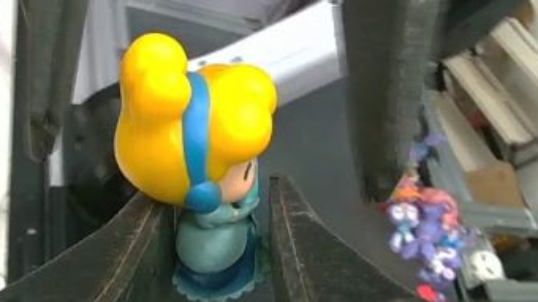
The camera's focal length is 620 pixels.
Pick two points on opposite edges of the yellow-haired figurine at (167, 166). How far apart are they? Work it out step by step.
True span ≈ 2.7 cm
Edges: (120, 164), (257, 171)
Apparent span = √((257 - 120)² + (171 - 164)²) = 137 px
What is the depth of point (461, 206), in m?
0.813
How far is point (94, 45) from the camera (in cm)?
66.9
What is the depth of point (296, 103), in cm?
78.4
